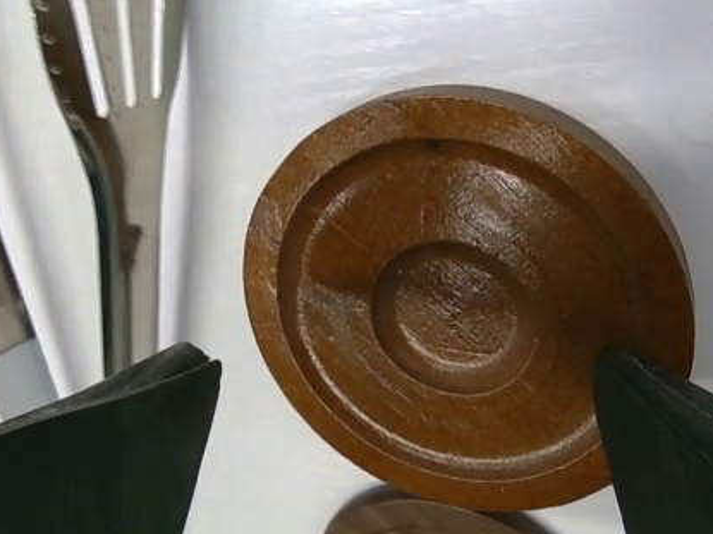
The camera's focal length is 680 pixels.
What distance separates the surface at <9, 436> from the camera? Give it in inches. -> 3.7
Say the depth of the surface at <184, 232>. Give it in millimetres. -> 193
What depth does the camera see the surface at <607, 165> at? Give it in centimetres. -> 13.0
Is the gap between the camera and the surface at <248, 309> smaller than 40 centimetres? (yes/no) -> Yes
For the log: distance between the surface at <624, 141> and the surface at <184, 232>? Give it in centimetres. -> 11.9
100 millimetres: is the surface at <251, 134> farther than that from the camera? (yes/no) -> Yes
